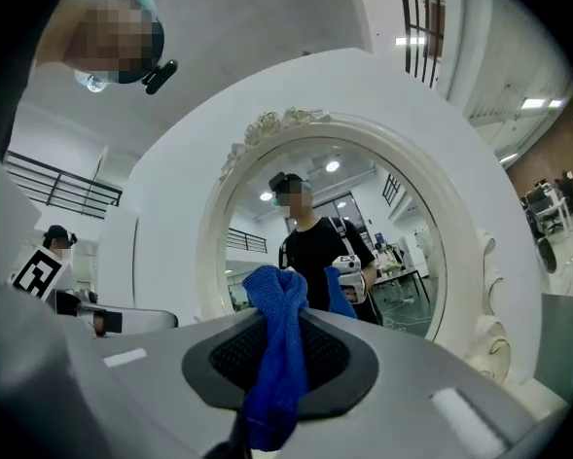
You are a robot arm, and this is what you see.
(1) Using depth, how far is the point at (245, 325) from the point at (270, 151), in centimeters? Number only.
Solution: 37.5
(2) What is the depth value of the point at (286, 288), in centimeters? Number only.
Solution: 10.4
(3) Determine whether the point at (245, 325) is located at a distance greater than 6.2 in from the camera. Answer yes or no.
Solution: no
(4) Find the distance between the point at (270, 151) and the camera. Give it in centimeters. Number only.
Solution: 34.8
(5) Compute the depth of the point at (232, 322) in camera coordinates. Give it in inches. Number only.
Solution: 2.9
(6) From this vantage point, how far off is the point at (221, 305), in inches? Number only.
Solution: 12.1
